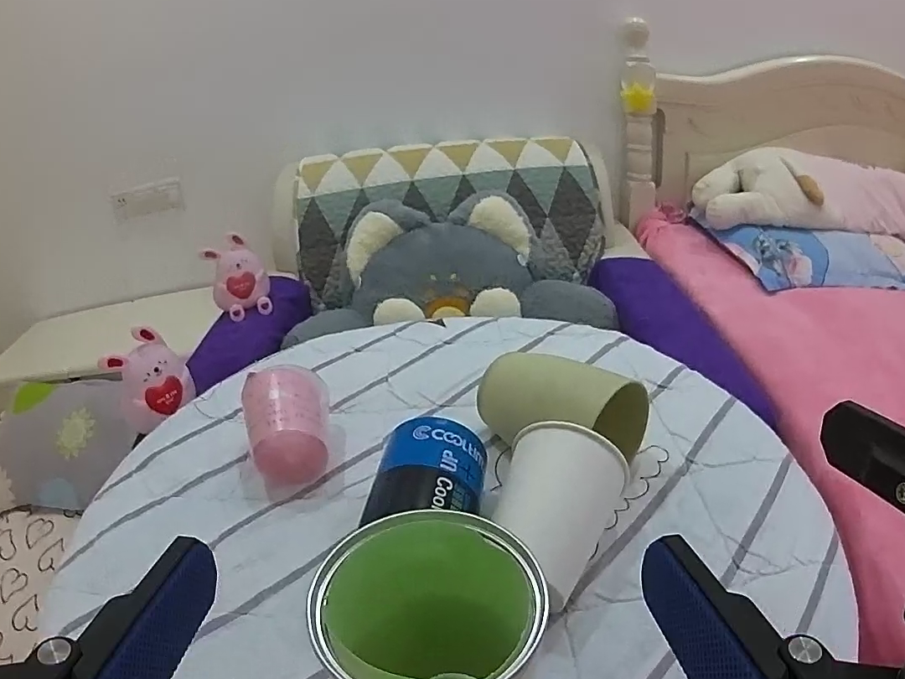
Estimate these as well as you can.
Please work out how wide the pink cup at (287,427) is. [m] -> 0.060 m
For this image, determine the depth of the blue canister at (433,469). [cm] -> 27.6 cm
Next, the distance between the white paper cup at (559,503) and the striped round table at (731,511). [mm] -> 138 mm
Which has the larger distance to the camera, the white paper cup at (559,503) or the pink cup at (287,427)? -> The pink cup
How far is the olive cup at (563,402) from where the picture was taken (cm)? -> 30.1 cm
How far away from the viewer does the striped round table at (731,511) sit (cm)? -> 28.8 cm
